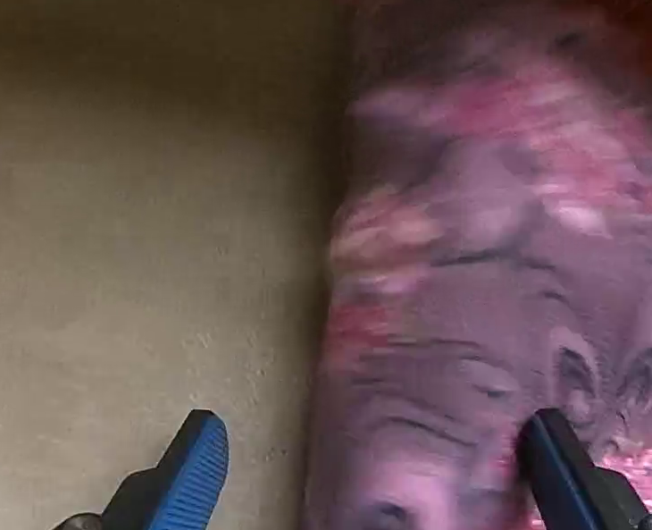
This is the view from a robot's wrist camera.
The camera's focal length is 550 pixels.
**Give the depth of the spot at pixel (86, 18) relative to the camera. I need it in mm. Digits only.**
154

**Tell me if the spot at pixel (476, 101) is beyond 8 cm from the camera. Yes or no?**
Yes

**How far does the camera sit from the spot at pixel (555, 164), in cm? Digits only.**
13.3

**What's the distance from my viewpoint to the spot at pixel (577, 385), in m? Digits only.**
0.116

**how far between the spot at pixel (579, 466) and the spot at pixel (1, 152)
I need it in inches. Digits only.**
6.2

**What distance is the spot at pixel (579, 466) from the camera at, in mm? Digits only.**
88

